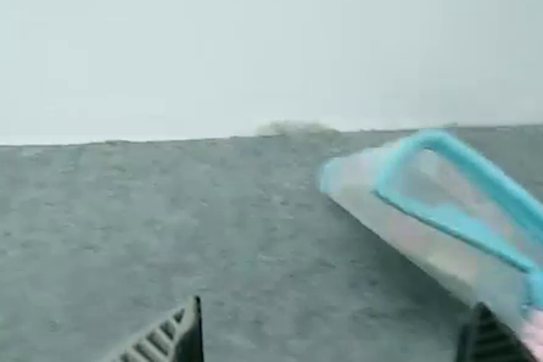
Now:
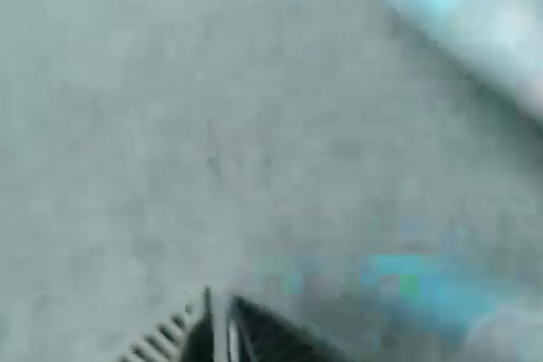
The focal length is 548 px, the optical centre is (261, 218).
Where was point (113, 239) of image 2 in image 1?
out of view
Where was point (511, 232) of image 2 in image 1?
out of view
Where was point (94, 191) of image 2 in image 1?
hidden
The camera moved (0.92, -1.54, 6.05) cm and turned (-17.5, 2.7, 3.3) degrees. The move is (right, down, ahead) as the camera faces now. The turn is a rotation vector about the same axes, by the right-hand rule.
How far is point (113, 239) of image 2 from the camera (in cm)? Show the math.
Same point in image 1: out of view, so can't triangulate
Depth by eye ≈ 22.0 cm
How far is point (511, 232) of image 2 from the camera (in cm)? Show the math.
Same point in image 1: out of view, so can't triangulate
Depth by eye ≈ 21.7 cm
